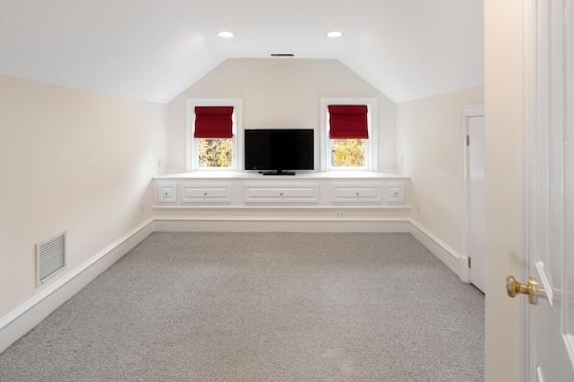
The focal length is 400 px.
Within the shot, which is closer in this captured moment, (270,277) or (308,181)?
(270,277)

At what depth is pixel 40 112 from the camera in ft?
9.21

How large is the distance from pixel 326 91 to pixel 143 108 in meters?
2.46

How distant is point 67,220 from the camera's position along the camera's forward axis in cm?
319

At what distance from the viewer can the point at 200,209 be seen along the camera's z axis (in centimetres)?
536

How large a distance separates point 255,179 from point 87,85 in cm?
240

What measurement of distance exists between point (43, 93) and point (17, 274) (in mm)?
1261

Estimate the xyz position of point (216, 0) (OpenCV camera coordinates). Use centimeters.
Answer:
(-54, -146, 307)

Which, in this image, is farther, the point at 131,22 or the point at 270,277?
the point at 270,277

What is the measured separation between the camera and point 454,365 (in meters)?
2.24

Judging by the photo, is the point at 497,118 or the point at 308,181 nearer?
the point at 497,118

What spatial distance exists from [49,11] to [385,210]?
4.25 metres

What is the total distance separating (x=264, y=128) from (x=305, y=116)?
0.59 metres

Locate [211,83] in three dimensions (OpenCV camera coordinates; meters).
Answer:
(-1.06, -1.50, 5.62)

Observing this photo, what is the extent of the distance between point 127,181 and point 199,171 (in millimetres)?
1492

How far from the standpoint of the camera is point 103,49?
295cm

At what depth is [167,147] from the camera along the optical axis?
5.74 m

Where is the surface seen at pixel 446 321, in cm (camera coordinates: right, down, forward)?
(110, 90, 278)

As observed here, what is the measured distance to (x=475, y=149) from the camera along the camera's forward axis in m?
3.34

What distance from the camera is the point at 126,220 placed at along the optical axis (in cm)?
446

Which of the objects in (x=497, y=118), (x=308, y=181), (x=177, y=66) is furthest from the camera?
(x=308, y=181)

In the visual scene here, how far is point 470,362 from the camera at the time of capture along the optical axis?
2265mm

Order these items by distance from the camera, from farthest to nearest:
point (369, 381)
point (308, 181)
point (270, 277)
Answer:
1. point (308, 181)
2. point (270, 277)
3. point (369, 381)
